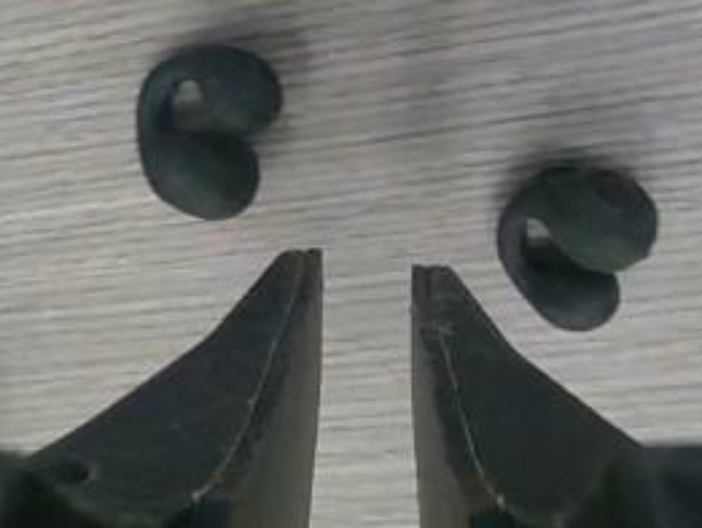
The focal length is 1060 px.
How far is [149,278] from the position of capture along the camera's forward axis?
0.186m

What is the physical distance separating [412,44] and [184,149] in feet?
0.123

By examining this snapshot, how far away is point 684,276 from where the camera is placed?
0.552 ft

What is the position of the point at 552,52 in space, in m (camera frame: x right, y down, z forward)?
(0.030, -0.031, 0.152)

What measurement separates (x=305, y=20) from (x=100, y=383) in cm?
8.4

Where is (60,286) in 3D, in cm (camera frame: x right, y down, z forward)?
(-5.1, 0.4, 18.9)

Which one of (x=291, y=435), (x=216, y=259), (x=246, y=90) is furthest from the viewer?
(x=216, y=259)

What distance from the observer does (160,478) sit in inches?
3.02

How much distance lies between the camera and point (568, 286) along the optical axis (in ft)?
0.535

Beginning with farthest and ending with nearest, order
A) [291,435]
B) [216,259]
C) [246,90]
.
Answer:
[216,259] > [246,90] > [291,435]

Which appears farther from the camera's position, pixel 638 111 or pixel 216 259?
pixel 216 259

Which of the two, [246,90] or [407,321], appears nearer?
[246,90]

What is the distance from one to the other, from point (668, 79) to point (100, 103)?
3.48 inches

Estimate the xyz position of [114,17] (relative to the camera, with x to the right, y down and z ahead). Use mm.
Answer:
(-36, -38, 160)

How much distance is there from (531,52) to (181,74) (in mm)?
52

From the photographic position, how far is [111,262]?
0.607 ft

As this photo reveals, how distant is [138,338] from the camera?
0.193 metres

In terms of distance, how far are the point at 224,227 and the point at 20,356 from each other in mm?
52

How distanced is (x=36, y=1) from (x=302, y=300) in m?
0.070

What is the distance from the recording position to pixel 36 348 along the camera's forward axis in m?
0.198

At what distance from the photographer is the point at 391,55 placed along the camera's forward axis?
15.6 cm

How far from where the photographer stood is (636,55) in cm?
15.0
